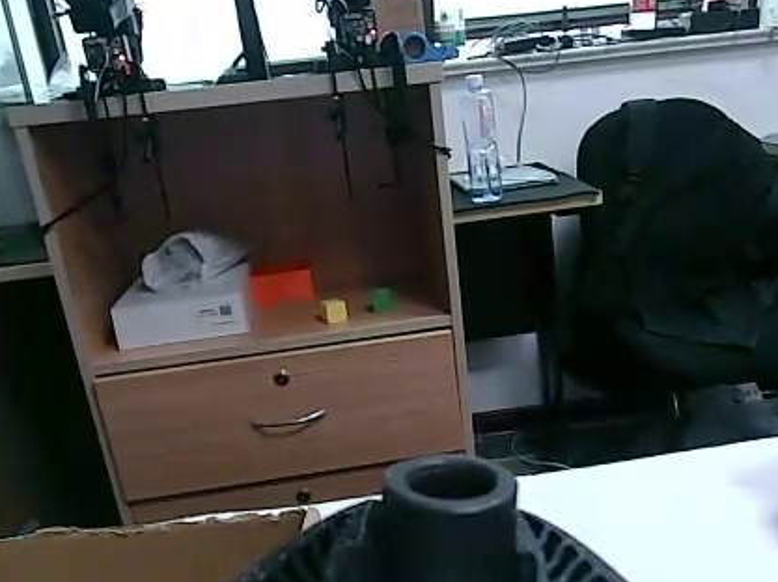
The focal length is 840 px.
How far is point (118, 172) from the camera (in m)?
1.069
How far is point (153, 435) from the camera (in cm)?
97.2
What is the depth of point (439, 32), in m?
1.606
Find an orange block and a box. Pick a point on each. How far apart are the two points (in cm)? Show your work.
Orange block: at (273, 284), depth ≈ 110.6 cm
Box: at (202, 312), depth ≈ 100.5 cm
Offset across the image ≈ 7.8 cm
Depth offset = 110.6 − 100.5 = 10.1 cm
Straight-line distance = √(offset across the image² + depth offset²) = √(7.8² + 10.1²) = 12.8 cm
